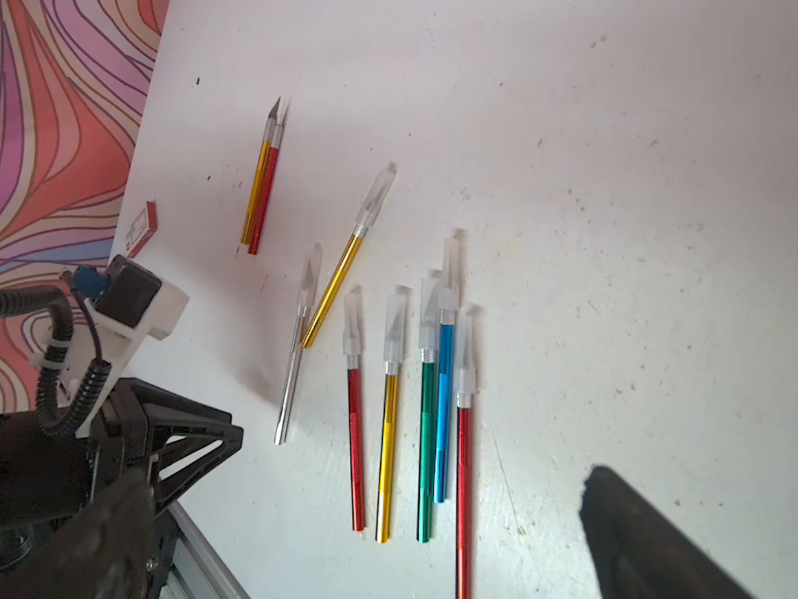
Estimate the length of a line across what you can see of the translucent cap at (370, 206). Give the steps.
Real size ≈ 5.8 cm
Edge pixels: (356, 236), (393, 162)
Size in the image = √((393 - 356)² + (236 - 162)²) = 83 px
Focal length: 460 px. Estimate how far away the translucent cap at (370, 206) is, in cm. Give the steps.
Distance from the camera = focal length · real size / size in the image = 460 · 5.8 / 83 = 32.1 cm
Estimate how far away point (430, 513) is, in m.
0.273
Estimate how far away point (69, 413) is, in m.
0.248
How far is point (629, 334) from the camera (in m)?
0.220
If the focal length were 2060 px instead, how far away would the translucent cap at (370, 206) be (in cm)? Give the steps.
Distance from the camera = focal length · real size / size in the image = 2060 · 5.8 / 83 = 144.0 cm
